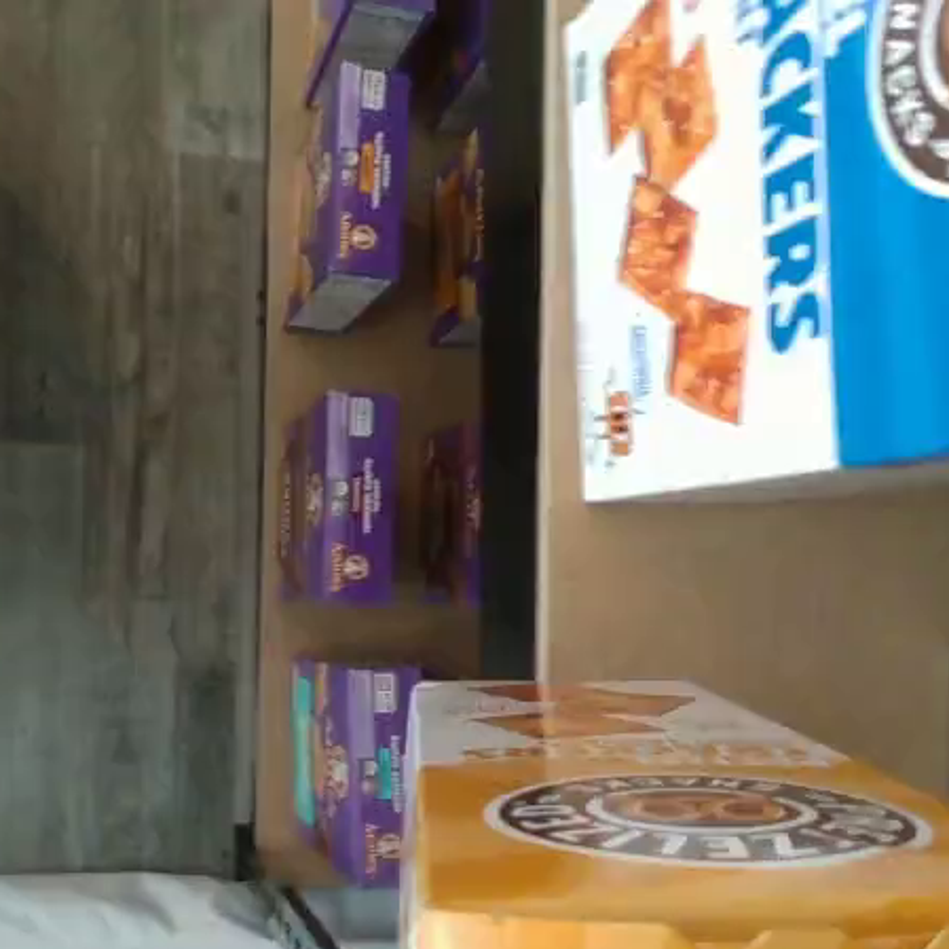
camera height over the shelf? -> It's 0.349 meters up.
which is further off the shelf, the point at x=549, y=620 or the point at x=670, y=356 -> It's the point at x=670, y=356.
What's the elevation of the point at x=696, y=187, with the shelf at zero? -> It's 0.085 meters up.
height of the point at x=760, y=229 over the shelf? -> It's 0.112 meters up.
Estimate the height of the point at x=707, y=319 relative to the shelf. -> It's 0.087 meters up.
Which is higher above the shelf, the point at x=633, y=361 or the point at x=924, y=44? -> It's the point at x=924, y=44.
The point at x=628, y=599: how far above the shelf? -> It's 0.000 meters up.
